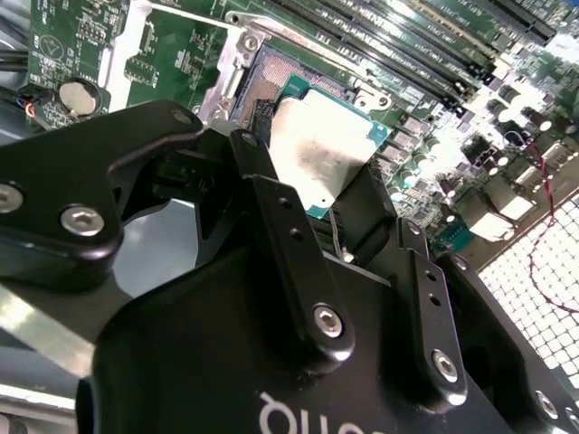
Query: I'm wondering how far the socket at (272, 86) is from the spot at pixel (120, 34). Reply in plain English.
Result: The distance separating the spot at pixel (120, 34) and the socket at (272, 86) is roughly 0.083 meters.
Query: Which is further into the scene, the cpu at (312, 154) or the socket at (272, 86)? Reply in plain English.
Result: When the cpu at (312, 154) and the socket at (272, 86) are compared by camera distance, the farther is the socket.
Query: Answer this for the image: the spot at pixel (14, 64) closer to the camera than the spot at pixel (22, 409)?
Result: no
